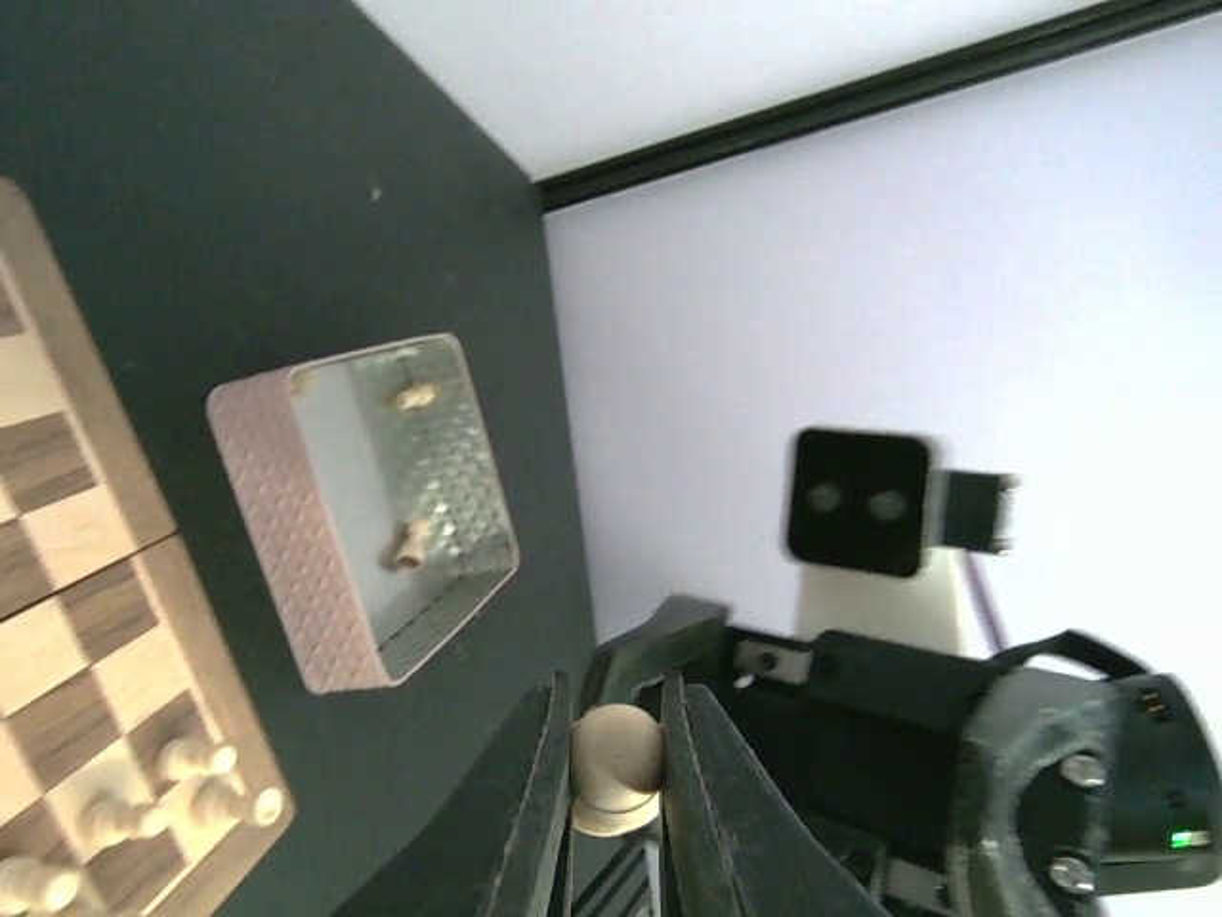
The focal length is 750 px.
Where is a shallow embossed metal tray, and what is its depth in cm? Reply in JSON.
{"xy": [358, 453], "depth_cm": 45.9}
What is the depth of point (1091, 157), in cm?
71.7
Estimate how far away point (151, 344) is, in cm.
33.9
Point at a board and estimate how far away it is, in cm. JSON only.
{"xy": [117, 667], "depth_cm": 27.4}
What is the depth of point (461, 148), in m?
0.68
